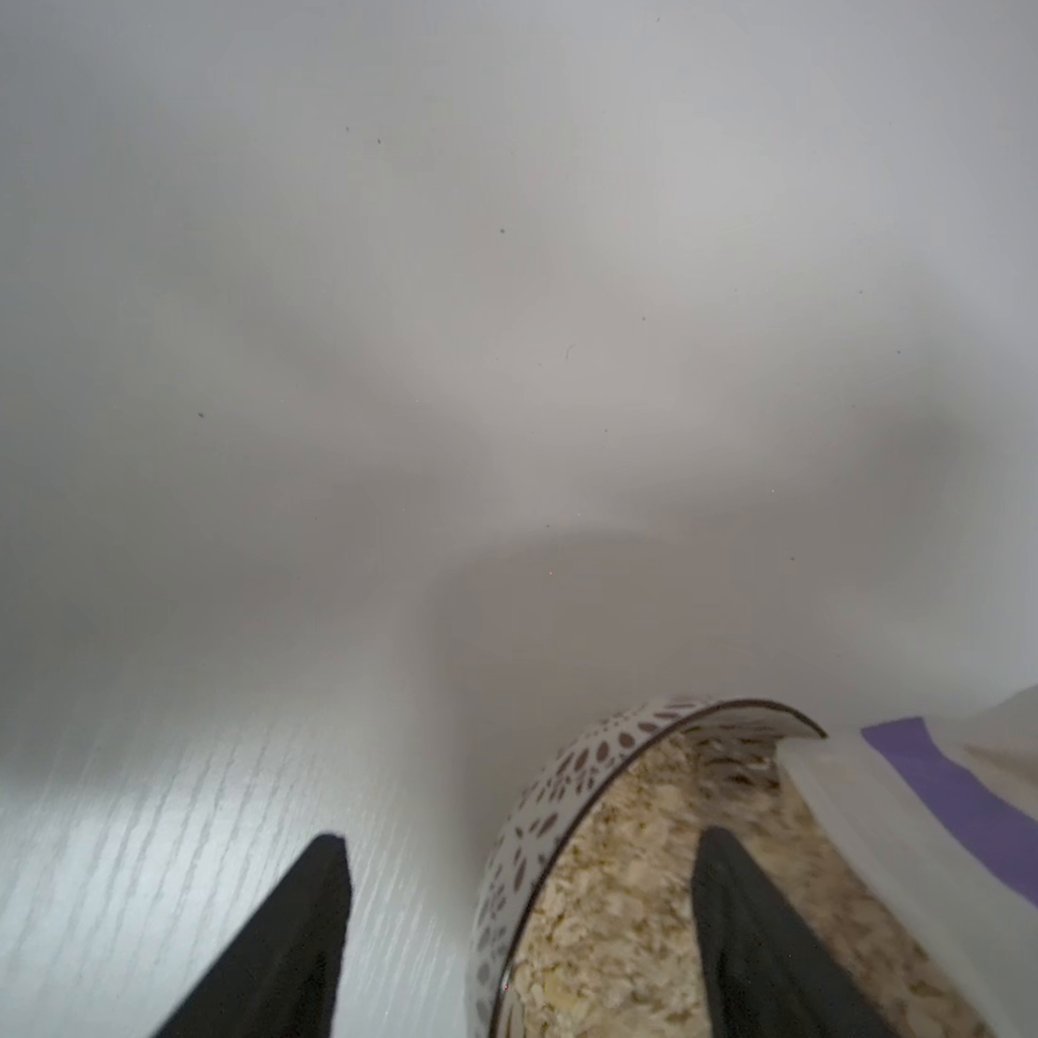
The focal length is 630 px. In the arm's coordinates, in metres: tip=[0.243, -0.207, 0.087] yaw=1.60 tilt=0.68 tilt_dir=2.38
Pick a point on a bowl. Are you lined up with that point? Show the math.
Bowl: pixel (575, 783)
Spot straight below the gripper: (387, 701)
Offset right in the image: about 0.026 m
Offset up in the image: about -0.008 m
Image right, in the arm's axes = (cos(yaw), sin(yaw)) = (cos(1.60), sin(1.60)) = (-0.029, 1.000)
Image up, in the arm's axes = (-sin(yaw), cos(yaw)) = (-1.000, -0.029)
Move = offset right * image right + offset up * image up = 0.026 * (-0.029, 1.000) + (-0.008) * (-1.000, -0.029) = (0.007, 0.026) m
New position = tip + move = (0.243, -0.207) + (0.007, 0.026) = (0.250, -0.181) m
Length of the move = sqrt(0.007^2 + 0.026^2) = 0.027 m
Lined up (within 0.02 m)? 0.027 >= 0.02, so no
